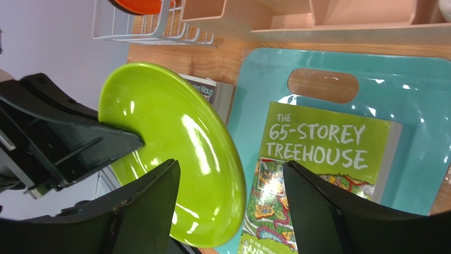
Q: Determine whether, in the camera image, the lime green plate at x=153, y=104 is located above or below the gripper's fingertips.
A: above
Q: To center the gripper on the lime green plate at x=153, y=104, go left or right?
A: left
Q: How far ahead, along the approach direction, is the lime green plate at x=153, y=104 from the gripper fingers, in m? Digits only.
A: 0.054
